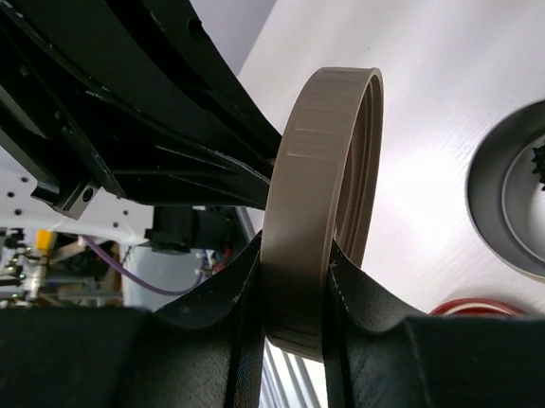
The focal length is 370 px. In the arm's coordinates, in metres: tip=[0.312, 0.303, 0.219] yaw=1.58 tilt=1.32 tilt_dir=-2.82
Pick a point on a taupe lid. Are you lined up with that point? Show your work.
Taupe lid: pixel (320, 199)
Where the gripper would land if lowered vertically: (505, 264)
Error right in the image ≈ 0.046 m (measured in the arm's xy plane; from this camera angle, the point appears left of the landing spot)
Error up in the image ≈ 0.001 m
Image right, in the arm's axes = (cos(yaw), sin(yaw)) = (cos(1.58), sin(1.58)) = (-0.009, 1.000)
Image up, in the arm's axes = (-sin(yaw), cos(yaw)) = (-1.000, -0.009)
Move = error right × image right + error up × image up = 0.046 × (-0.009, 1.000) + 0.001 × (-1.000, -0.009) = (-0.001, 0.046) m
Goal = tip + move = (0.312, 0.303) + (-0.001, 0.046) = (0.311, 0.349) m
Distance to move = √((-0.001)² + 0.046²) = 0.046 m
Lined up (within 0.02 m)? 0.046 ≥ 0.02, so no
